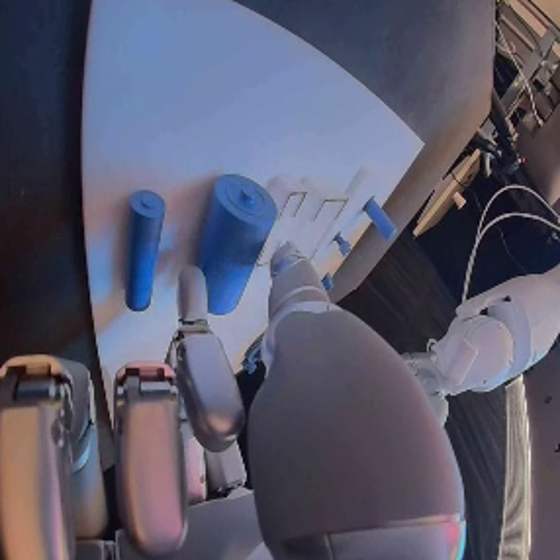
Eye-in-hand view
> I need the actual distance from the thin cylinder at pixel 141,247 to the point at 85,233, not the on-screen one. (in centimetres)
2.8
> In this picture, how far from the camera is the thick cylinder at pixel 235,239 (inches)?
4.9
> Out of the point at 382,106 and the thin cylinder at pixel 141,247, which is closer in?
thin cylinder at pixel 141,247
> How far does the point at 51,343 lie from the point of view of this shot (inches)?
4.2
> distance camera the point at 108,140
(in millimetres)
79
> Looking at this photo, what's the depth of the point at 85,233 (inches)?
3.6
